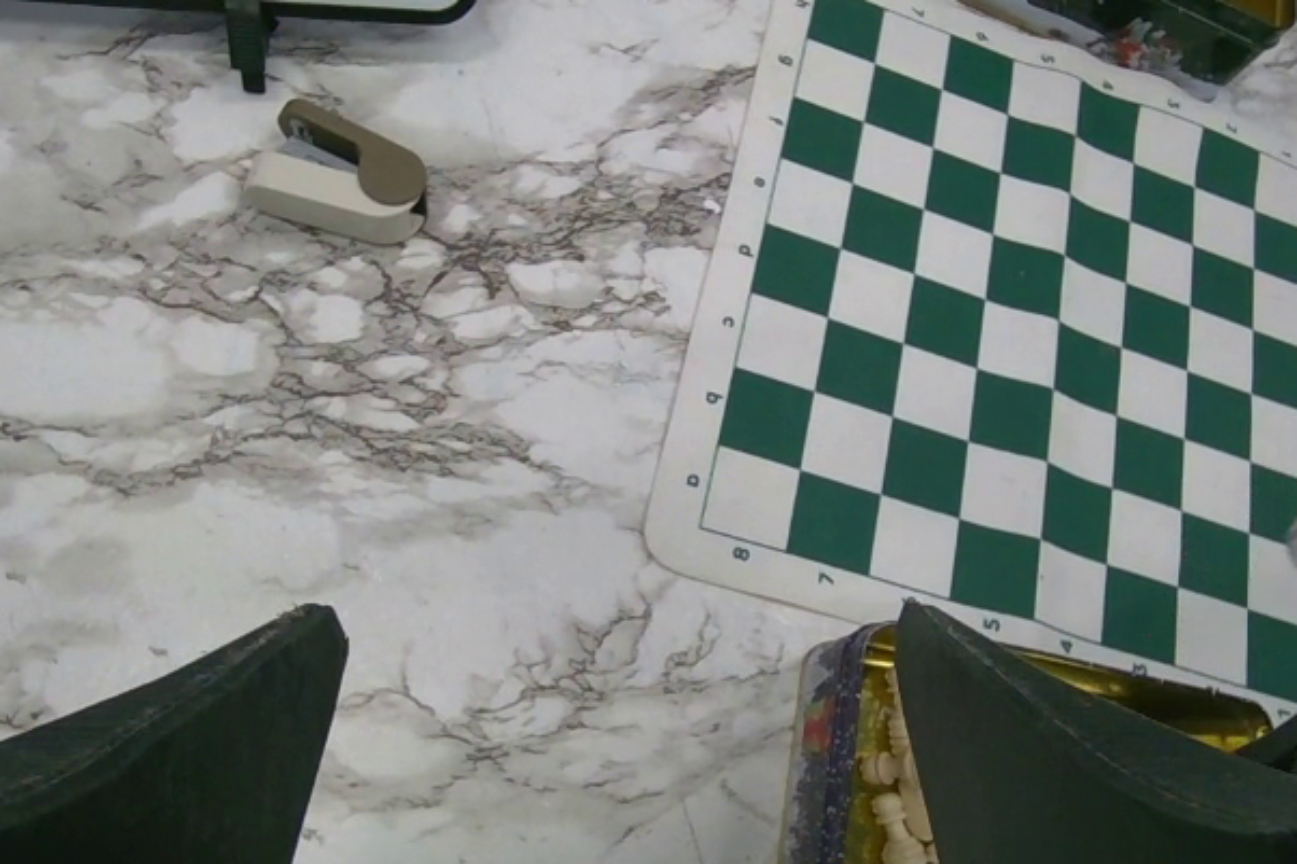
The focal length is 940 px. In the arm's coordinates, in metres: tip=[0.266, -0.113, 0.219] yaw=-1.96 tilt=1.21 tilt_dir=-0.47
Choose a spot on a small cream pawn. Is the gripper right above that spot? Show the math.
Small cream pawn: at (903, 852)
Spot straight below the gripper: (517, 737)
Offset right in the image ≈ 0.141 m
Offset up in the image ≈ -0.041 m
Image right, in the arm's axes = (cos(yaw), sin(yaw)) = (cos(-1.96), sin(-1.96)) = (-0.379, -0.925)
Image up, in the arm's axes = (-sin(yaw), cos(yaw)) = (0.925, -0.379)
Move = offset right × image right + offset up × image up = 0.141 × (-0.379, -0.925) + (-0.041) × (0.925, -0.379) = (-0.091, -0.115) m
New position = tip + move = (0.266, -0.113) + (-0.091, -0.115) = (0.175, -0.228) m
Length of the move = √((-0.091)² + (-0.115)²) = 0.147 m
Lined up (within 0.02 m)? 0.147 ≥ 0.02, so no
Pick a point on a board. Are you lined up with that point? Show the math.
Board: at (1005, 382)
Spot straight below the gripper: (517, 737)
Offset right in the image ≈ 0.213 m
Offset up in the image ≈ 0.161 m
Image right, in the arm's axes = (cos(yaw), sin(yaw)) = (cos(-1.96), sin(-1.96)) = (-0.379, -0.925)
Image up, in the arm's axes = (-sin(yaw), cos(yaw)) = (0.925, -0.379)
Move = offset right × image right + offset up × image up = 0.213 × (-0.379, -0.925) + 0.161 × (0.925, -0.379) = (0.068, -0.258) m
New position = tip + move = (0.266, -0.113) + (0.068, -0.258) = (0.334, -0.371) m
Length of the move = √(0.068² + (-0.258)²) = 0.267 m
Lined up (within 0.02 m)? 0.267 ≥ 0.02, so no
